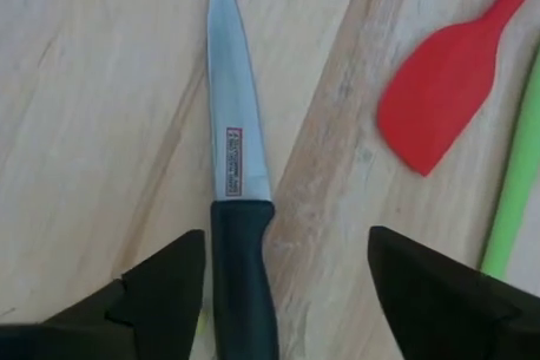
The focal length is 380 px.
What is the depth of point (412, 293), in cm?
8.3
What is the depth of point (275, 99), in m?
0.137
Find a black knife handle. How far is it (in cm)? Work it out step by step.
Location: (241, 217)
Opposite edges: (214, 292), (269, 291)
Apparent size = sqrt((269 - 214)^2 + (292 - 291)^2) = 55 px
Physical size ≈ 1.8 cm
Distance = focal length * physical size / apparent size = 380 * 1.8 / 55 = 12.4 cm
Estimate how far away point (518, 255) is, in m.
0.161
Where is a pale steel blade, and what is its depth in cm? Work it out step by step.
Location: (241, 171)
Opposite edges: (209, 81), (252, 78)
Apparent size = sqrt((252 - 209)^2 + (81 - 78)^2) = 43 px
Physical size ≈ 1.5 cm
Distance = focal length * physical size / apparent size = 380 * 1.5 / 43 = 13.3 cm
